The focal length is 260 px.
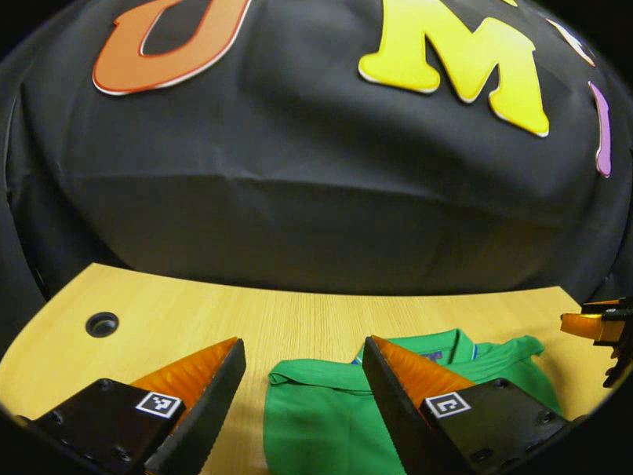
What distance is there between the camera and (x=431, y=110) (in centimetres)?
26.1

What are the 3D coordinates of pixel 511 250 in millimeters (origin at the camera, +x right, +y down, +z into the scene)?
(362, 23, 364)

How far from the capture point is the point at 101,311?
0.240m

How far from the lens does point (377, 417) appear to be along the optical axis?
17.7 cm

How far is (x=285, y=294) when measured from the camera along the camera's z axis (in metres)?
0.359

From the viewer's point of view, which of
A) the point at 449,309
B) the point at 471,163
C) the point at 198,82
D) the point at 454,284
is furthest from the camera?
the point at 454,284

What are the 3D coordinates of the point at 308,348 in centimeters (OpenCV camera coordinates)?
(-0.8, 14.6, 26.4)

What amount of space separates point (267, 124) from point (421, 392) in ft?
1.032

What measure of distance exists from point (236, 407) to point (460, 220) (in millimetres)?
391

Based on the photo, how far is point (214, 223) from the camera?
0.322 metres

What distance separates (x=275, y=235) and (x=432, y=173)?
0.763ft

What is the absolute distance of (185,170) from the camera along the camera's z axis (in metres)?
0.285

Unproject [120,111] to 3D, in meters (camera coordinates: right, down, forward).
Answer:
(-0.277, -0.208, 0.230)

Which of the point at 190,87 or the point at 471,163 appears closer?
the point at 190,87

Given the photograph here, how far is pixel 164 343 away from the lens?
0.229m

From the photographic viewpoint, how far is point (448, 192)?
311mm

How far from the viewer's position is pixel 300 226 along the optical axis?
13.05 inches

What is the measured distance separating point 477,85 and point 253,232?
40.7 cm

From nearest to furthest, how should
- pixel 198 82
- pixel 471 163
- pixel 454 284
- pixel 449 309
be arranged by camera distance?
pixel 198 82 < pixel 471 163 < pixel 449 309 < pixel 454 284

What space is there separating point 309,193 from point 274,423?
0.960 feet

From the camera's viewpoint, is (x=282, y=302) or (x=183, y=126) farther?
(x=282, y=302)

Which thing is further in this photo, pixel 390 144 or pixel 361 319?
pixel 361 319

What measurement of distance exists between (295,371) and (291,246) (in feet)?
0.614
